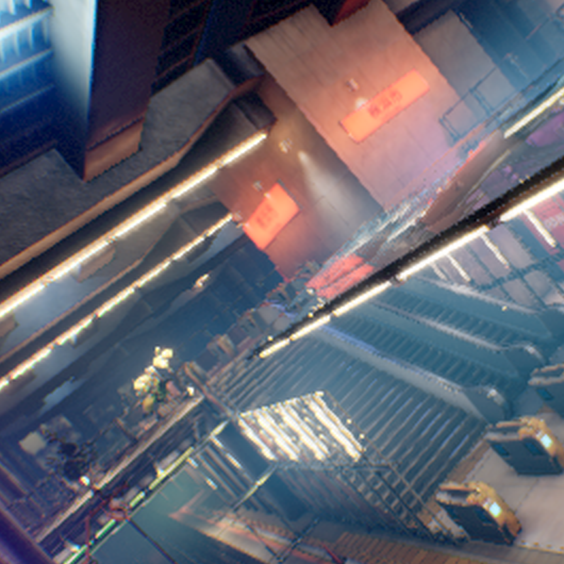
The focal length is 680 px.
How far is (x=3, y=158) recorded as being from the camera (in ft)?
72.2

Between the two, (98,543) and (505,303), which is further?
(98,543)

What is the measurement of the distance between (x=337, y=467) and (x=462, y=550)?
4910 mm

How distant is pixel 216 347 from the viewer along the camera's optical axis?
31530mm

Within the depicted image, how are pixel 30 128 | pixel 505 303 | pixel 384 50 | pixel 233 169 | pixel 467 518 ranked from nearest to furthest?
pixel 467 518 → pixel 30 128 → pixel 505 303 → pixel 384 50 → pixel 233 169

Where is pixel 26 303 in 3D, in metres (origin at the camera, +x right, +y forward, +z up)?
(-11.77, 35.65, -0.93)

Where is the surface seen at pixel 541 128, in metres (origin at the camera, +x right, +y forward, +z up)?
(9.13, 22.48, 5.40)

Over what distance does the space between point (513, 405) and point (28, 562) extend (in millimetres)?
14704

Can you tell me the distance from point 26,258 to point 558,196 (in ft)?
59.4

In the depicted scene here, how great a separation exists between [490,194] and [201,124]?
38.1ft

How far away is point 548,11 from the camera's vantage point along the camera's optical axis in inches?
1679

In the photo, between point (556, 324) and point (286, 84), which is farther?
point (286, 84)

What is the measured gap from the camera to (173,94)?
977 inches

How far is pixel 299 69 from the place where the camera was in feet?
85.2

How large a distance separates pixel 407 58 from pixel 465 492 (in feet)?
62.4

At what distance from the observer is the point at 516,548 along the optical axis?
13745 millimetres

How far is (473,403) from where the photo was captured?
2011 cm

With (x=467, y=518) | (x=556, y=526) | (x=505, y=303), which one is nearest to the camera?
(x=556, y=526)

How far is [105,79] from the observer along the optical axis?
17.5 meters

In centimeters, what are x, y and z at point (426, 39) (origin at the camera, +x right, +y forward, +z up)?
(705, 3170, 1172)

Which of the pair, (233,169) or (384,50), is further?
(233,169)

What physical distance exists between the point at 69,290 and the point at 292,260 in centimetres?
1099

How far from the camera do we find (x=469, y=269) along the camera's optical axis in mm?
25967
